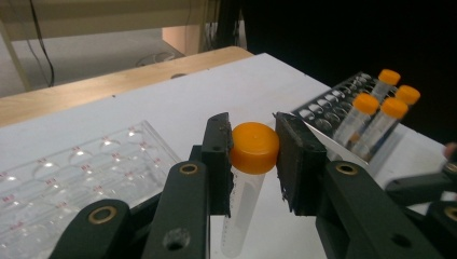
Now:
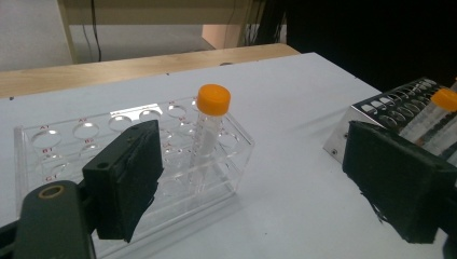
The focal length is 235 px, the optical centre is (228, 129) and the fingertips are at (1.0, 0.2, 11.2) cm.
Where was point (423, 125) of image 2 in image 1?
[351, 127]
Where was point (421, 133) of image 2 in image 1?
[351, 134]
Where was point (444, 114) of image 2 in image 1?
[365, 117]
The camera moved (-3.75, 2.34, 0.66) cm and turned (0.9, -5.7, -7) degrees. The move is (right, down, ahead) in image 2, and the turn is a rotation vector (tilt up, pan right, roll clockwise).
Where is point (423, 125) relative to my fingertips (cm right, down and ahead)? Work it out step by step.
Same point in image 1: (351, 127)
Lens distortion: small
Without the rotation = (351, 127) rotated by (-0.9, 5.7, 7) degrees = (382, 148)
Shift in x = 382 − 423 = -41 px
Pixels from centre = 382 − 228 = 154 px
Depth = (focal length × move right − pixels from centre × move ahead) / shift = (235 × (-3.75) − 154 × 0.66) / (-41) = (-881.25 − 101.64) / (-41) = -982.89 / (-41) = 24.0 cm
Right of the camera ≈ 20.2 cm
Down from the camera ≈ -0.4 cm
From the fingertips = (right, down, depth) − fingertips = (20.2, -0.4, 24.0) − (1.0, 0.2, 11.2) = (19.2, -0.6, 12.8) cm
Between the fingers? no
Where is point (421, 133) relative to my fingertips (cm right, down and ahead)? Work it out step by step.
Same point in image 1: (351, 134)
Lens distortion: small
Without the rotation = (351, 134) rotated by (-0.9, 5.7, 7) degrees = (381, 155)
Shift in x = 381 − 421 = -40 px
Pixels from centre = 381 − 228 = 153 px
Depth = (focal length × move right − pixels from centre × move ahead) / shift = (235 × (-3.75) − 153 × 0.66) / (-40) = (-881.25 − 100.98) / (-40) = -982.23 / (-40) = 24.6 cm
Right of the camera ≈ 20.5 cm
Down from the camera ≈ 0.4 cm
From the fingertips = (right, down, depth) − fingertips = (20.5, 0.4, 24.6) − (1.0, 0.2, 11.2) = (19.5, 0.2, 13.4) cm
Between the fingers? no
